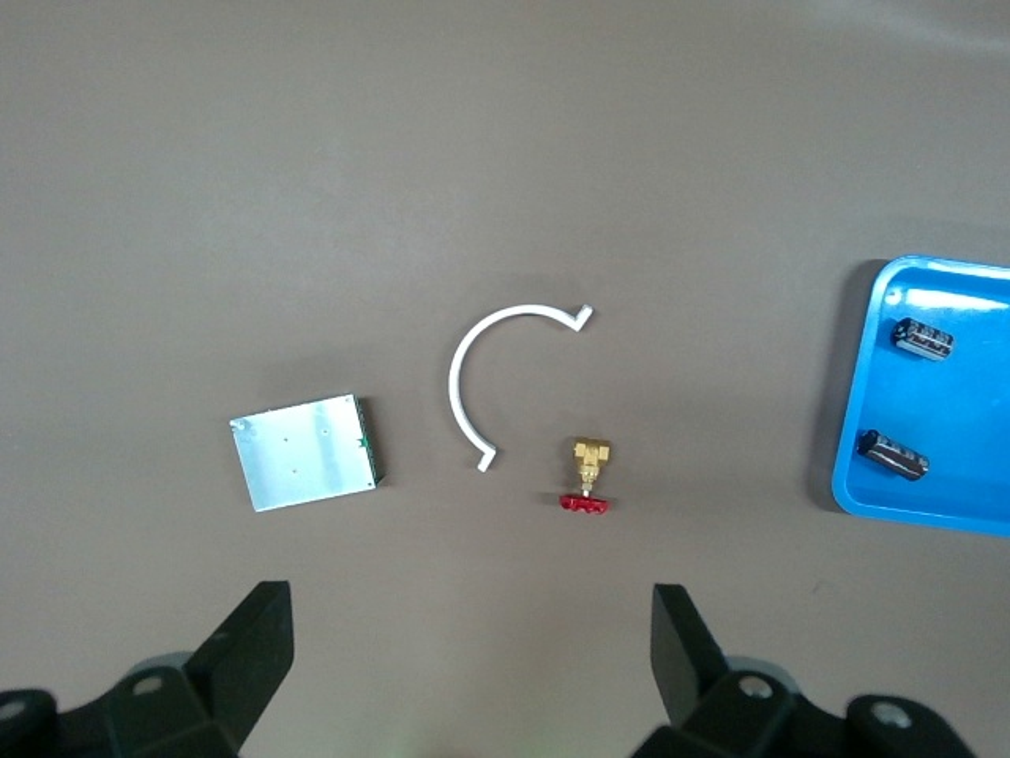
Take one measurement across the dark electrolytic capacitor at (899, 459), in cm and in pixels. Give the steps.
Real span ~ 7.0 cm
Edge pixels: (860, 438), (925, 473)
Span in pixels = sqrt((925 - 860)**2 + (473 - 438)**2) = 74 px
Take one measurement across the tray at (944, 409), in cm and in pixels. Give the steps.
Real span ~ 26.3 cm
Edge pixels: (918, 524), (956, 261)
Span in pixels = sqrt((956 - 918)**2 + (524 - 261)**2) = 266 px
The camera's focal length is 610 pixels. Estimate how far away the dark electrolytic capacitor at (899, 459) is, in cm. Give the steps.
Distance from the camera = focal length * real span / span in pixels = 610 * 7.0 / 74 = 57.7 cm
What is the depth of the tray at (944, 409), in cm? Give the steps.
Distance from the camera = focal length * real span / span in pixels = 610 * 26.3 / 266 = 60.3 cm
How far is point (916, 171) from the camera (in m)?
0.602
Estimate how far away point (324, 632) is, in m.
0.677
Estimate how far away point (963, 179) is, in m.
0.603
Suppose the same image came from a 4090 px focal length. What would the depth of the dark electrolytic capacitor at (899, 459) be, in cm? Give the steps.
Distance from the camera = focal length * real span / span in pixels = 4090 * 7.0 / 74 = 386.9 cm
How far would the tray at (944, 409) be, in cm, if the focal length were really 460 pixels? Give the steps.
Distance from the camera = focal length * real span / span in pixels = 460 * 26.3 / 266 = 45.5 cm
